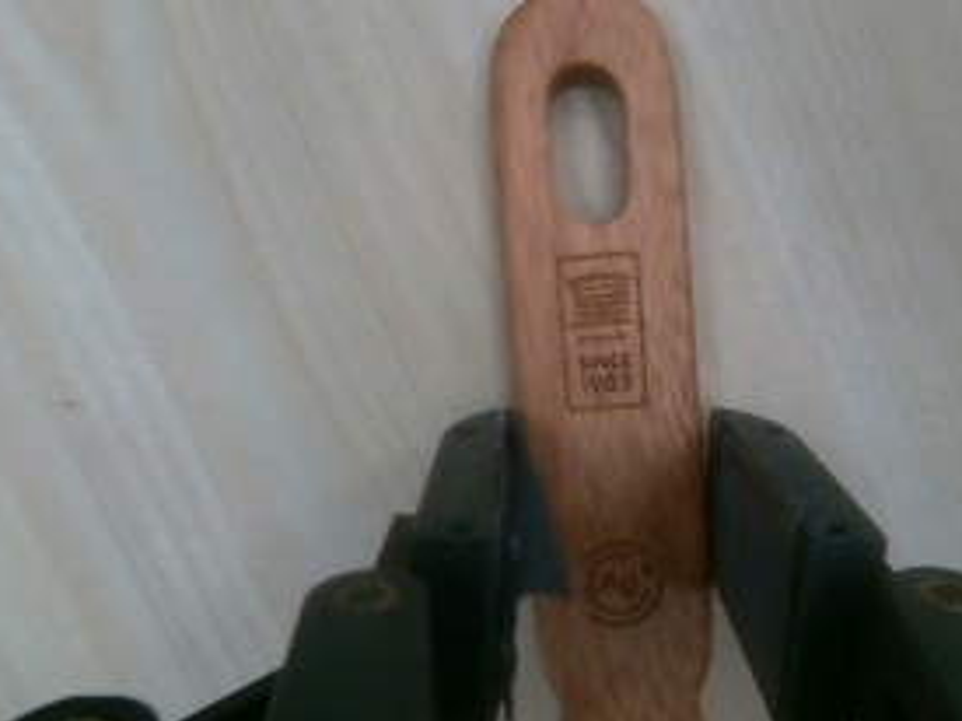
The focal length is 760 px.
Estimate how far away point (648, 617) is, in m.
0.09
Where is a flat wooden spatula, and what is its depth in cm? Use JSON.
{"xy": [606, 404], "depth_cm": 10.4}
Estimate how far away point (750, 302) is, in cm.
11.2
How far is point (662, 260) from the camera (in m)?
0.10
